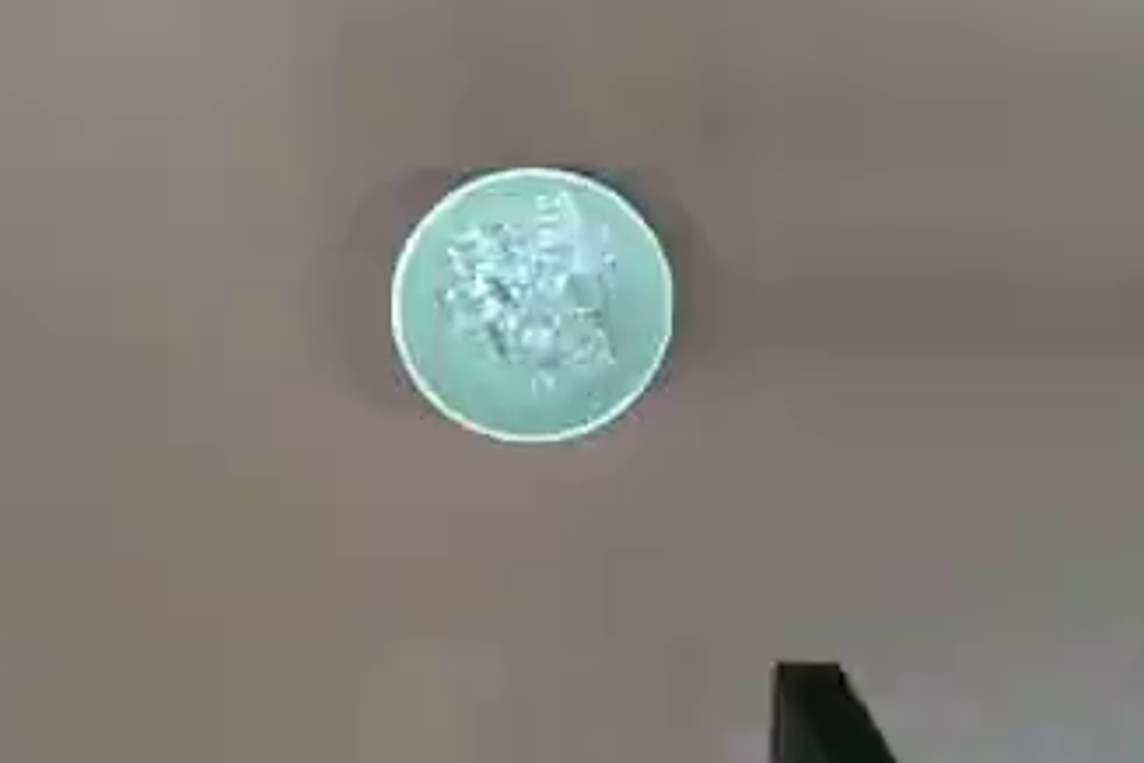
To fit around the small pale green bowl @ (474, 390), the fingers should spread five inches.
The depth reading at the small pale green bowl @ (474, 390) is twenty-four inches.
